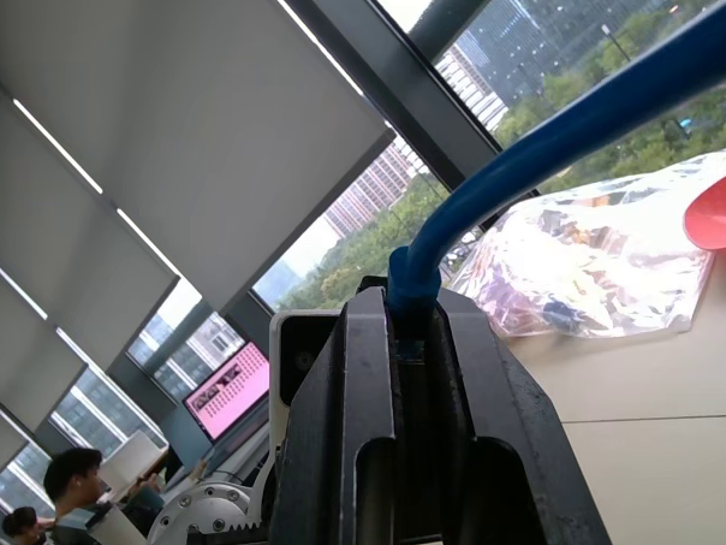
(1) In this image, which is closer: the point at <428, 362> or the point at <701, 188>? Return JSON.
Solution: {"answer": "point at <428, 362>"}
(2) 0.038 m: is the point at <546, 424> farther than that from the camera? Return JSON.
Solution: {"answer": true}
(3) Report the point-to-point distance between the point at <428, 362> and the point at <626, 78>. Give it in m. Return JSON.
Solution: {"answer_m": 0.050}
(4) What is the depth value of the point at <304, 427>, in m? Return JSON.
Solution: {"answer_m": 0.063}
(5) Need depth of the point at <563, 438> from the camera. Give it in m. Return JSON.
Solution: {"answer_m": 0.064}
(6) Identify whichever of the point at <626, 78> and the point at <415, 288> lies farther from the camera. Return JSON.
Solution: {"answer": "point at <415, 288>"}
(7) Taking depth into account, what's the distance between the point at <415, 288> and the point at <546, 424>, in m? Return JSON.
Solution: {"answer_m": 0.029}
